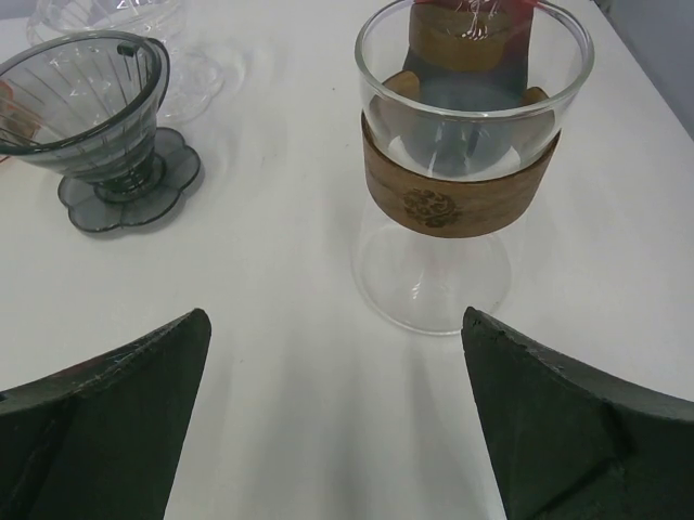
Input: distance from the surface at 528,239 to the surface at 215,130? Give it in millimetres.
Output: roughly 234 mm
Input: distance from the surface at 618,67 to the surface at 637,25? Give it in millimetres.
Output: roughly 105 mm
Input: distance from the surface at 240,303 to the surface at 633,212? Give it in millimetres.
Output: roughly 233 mm
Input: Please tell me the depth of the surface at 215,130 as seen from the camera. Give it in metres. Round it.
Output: roughly 0.32 m
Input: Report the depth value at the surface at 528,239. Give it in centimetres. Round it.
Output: roughly 24 cm
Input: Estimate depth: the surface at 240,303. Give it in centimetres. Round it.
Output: roughly 24 cm
